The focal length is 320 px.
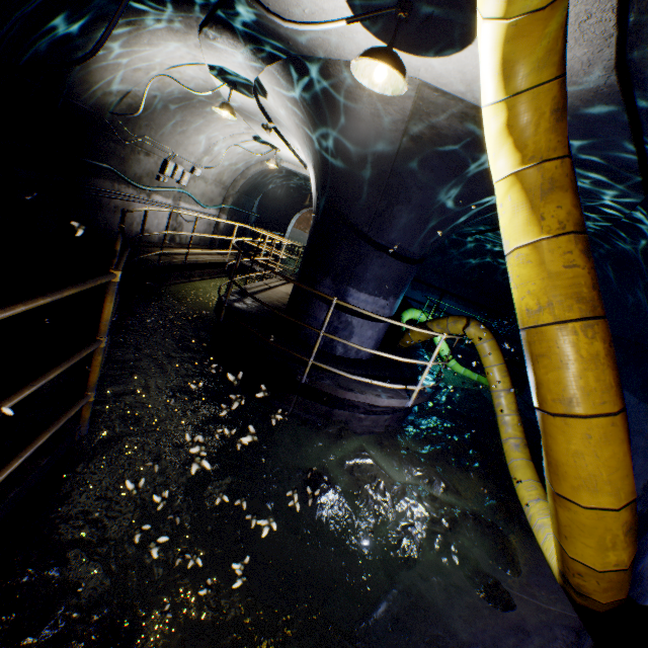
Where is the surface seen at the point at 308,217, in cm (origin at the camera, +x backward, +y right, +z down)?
(-3212, -156, -1059)

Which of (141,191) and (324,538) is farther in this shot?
(141,191)

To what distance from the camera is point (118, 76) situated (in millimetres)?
5324

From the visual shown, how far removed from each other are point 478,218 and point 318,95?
136 inches

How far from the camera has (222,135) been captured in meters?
8.95

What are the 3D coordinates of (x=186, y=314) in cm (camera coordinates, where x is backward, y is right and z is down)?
(-791, -335, -23)

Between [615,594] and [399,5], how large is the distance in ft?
14.3

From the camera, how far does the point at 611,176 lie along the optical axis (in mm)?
3736

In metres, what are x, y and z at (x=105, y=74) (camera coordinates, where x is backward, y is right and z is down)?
(-5.06, -3.41, -3.90)

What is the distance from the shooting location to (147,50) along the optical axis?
16.1ft

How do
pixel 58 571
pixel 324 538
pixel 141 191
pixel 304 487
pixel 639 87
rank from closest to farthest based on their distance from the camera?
1. pixel 58 571
2. pixel 639 87
3. pixel 324 538
4. pixel 304 487
5. pixel 141 191

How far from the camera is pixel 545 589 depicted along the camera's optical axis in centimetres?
358

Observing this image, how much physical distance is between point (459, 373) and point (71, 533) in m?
11.2

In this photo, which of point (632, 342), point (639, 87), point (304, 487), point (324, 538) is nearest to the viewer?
point (639, 87)

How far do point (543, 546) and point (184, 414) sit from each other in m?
4.76

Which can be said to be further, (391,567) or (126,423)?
(126,423)

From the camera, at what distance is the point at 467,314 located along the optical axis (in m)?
13.7

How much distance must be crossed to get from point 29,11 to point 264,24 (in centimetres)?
211

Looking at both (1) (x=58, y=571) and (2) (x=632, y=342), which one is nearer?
(1) (x=58, y=571)

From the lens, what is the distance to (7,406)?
1511 millimetres

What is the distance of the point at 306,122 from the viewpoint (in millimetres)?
5125

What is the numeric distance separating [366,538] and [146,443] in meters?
2.74

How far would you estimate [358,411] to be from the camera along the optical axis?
205 inches
